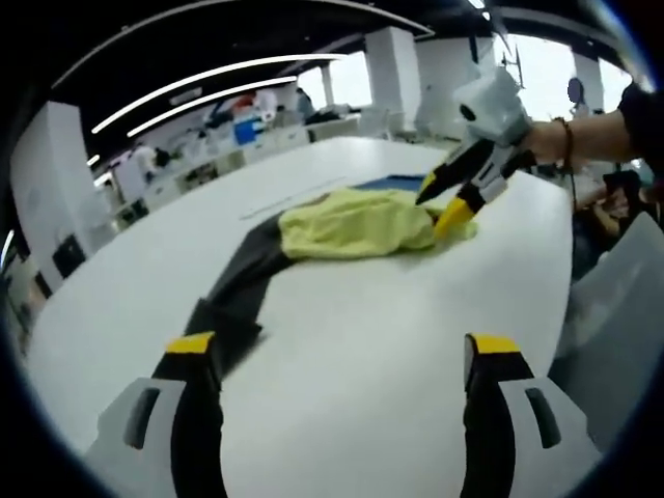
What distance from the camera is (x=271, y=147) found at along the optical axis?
7.032 feet

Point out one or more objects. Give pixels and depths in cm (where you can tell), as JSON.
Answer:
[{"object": "dark garment", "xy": [233, 285], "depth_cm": 26.6}, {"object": "yellow garment", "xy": [358, 223], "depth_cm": 30.6}, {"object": "table", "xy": [363, 311], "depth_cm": 22.8}, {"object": "blue template", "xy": [389, 184]}]

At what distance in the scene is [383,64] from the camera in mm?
3267

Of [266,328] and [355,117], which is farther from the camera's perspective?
[355,117]

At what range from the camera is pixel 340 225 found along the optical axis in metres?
0.313

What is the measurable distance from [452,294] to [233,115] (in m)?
6.412

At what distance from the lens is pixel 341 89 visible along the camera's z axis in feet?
15.621

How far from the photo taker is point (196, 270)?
330 mm

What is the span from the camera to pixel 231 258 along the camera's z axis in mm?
337

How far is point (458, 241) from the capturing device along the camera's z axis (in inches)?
11.63

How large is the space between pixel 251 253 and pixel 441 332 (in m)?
0.292

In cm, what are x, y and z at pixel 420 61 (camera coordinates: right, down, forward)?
(177.6, -401.6, 340.4)

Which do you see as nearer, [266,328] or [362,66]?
[266,328]

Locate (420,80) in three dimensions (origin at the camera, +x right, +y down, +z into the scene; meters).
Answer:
(1.784, -3.619, 3.686)

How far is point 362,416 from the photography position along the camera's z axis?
0.137m

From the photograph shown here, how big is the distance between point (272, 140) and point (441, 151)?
194.5cm

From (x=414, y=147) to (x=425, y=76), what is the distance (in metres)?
4.561

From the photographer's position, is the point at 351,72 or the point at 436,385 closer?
the point at 436,385
